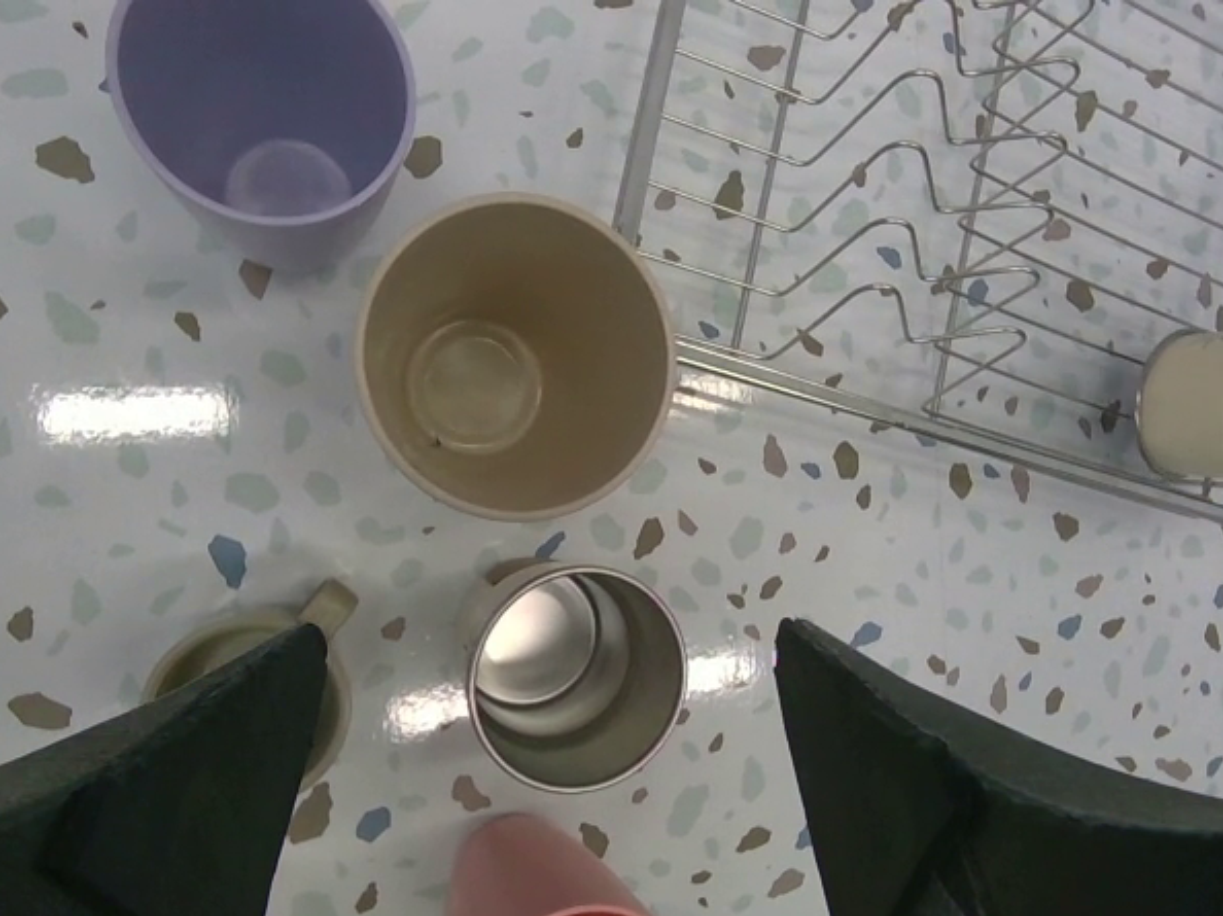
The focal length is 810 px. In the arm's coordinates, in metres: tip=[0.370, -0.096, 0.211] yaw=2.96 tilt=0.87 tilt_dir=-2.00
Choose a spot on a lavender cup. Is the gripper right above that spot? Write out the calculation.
Lavender cup: pixel (268, 108)
Going straight down, the gripper lands at: (436, 554)
Offset right in the picture ≈ -0.064 m
Offset up in the picture ≈ 0.165 m
Picture right, in the arm's axes = (cos(yaw), sin(yaw)) = (cos(2.96), sin(2.96)) = (-0.984, 0.181)
Picture up, in the arm's axes = (-sin(yaw), cos(yaw)) = (-0.181, -0.984)
Move = offset right × picture right + offset up × picture up = -0.064 × (-0.984, 0.181) + 0.165 × (-0.181, -0.984) = (0.033, -0.174) m
New position = tip + move = (0.370, -0.096) + (0.033, -0.174) = (0.403, -0.270) m
Distance to move = √(0.033² + (-0.174)²) = 0.177 m
Lined up (within 0.02 m)? 0.177 ≥ 0.02, so no
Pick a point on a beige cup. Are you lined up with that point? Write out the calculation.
Beige cup: pixel (515, 350)
Going straight down, the gripper lands at: (436, 554)
Offset right in the picture ≈ 0.031 m
Offset up in the picture ≈ 0.085 m
Picture right, in the arm's axes = (cos(yaw), sin(yaw)) = (cos(2.96), sin(2.96)) = (-0.984, 0.181)
Picture up, in the arm's axes = (-sin(yaw), cos(yaw)) = (-0.181, -0.984)
Move = offset right × picture right + offset up × picture up = 0.031 × (-0.984, 0.181) + 0.085 × (-0.181, -0.984) = (-0.046, -0.078) m
New position = tip + move = (0.370, -0.096) + (-0.046, -0.078) = (0.324, -0.174) m
Distance to move = √((-0.046)² + (-0.078)²) = 0.091 m
Lined up (within 0.02 m)? 0.091 ≥ 0.02, so no
